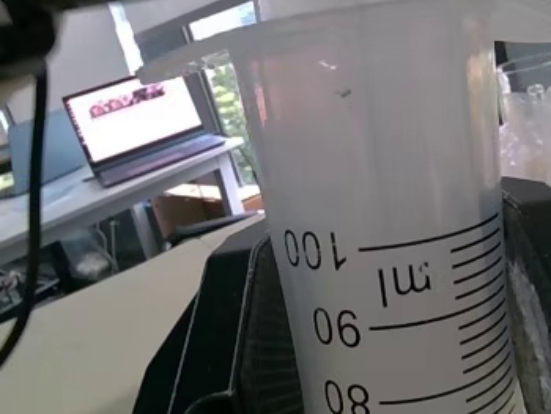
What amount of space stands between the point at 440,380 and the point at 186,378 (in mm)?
32

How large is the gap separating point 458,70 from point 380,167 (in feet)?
0.048

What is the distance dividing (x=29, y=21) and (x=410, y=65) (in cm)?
10.2

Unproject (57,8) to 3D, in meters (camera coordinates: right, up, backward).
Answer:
(-0.049, 0.045, -0.146)

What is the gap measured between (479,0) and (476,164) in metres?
0.019

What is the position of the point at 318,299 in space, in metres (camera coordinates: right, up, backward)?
(0.005, -0.011, -0.077)

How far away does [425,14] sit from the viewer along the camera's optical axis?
0.067 m

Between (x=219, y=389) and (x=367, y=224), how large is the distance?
0.024 m

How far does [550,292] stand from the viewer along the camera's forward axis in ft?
0.208

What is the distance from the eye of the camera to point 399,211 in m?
0.070

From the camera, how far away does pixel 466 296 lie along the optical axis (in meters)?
0.074

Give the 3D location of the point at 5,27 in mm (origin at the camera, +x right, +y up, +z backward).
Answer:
(-58, 39, -138)

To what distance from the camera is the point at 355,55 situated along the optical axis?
68 mm

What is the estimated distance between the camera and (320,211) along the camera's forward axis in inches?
2.89

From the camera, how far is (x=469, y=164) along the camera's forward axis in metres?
0.072

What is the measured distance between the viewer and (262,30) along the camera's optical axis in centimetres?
7.2

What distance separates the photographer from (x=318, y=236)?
7.4 centimetres
